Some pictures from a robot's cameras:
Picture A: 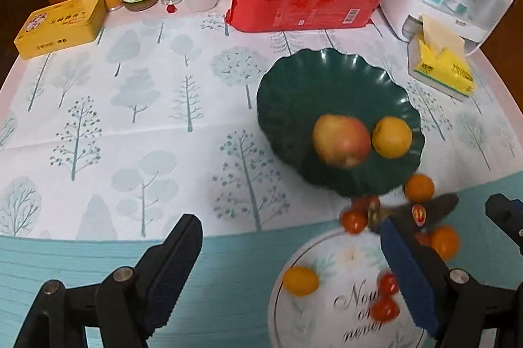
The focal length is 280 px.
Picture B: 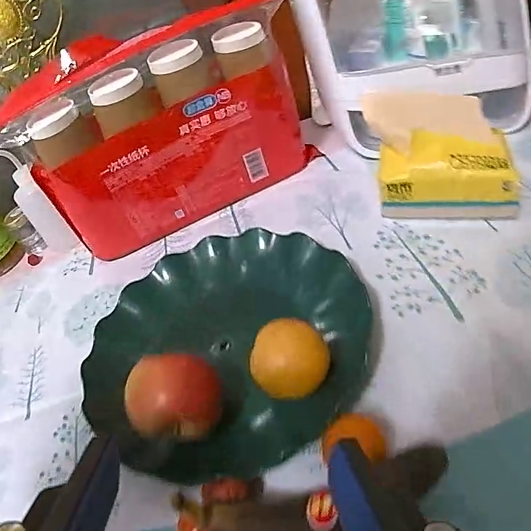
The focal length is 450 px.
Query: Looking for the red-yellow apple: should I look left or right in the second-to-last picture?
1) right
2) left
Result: 1)
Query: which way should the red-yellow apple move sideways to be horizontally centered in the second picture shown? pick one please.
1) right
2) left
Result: 1)
